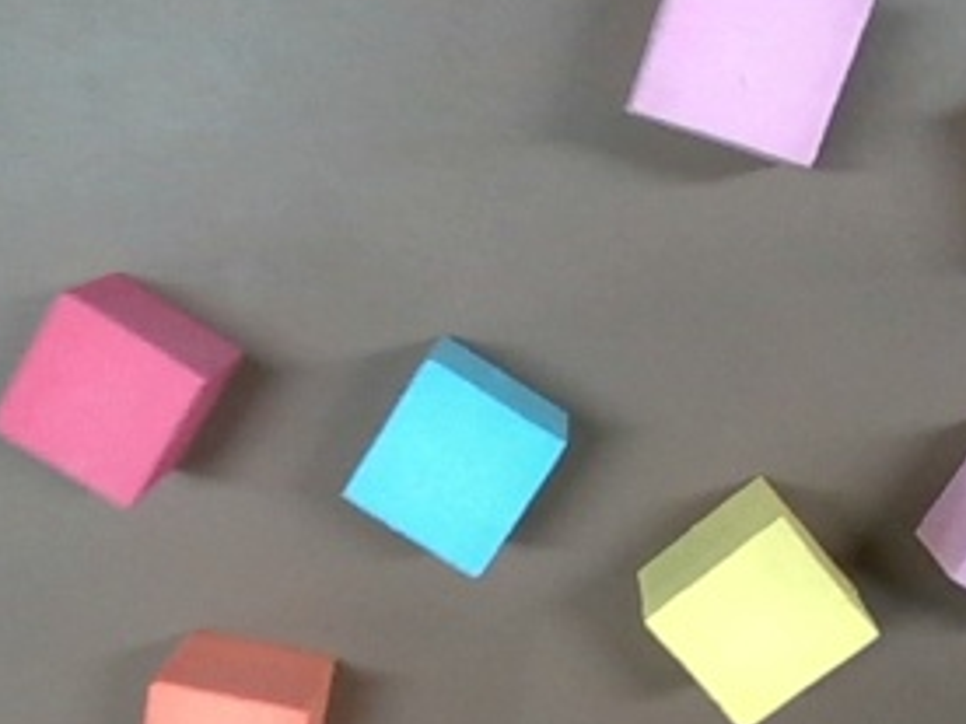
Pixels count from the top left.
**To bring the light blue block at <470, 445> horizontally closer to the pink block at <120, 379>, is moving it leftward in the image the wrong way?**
no

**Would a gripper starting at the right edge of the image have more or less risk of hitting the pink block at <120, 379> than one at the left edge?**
less

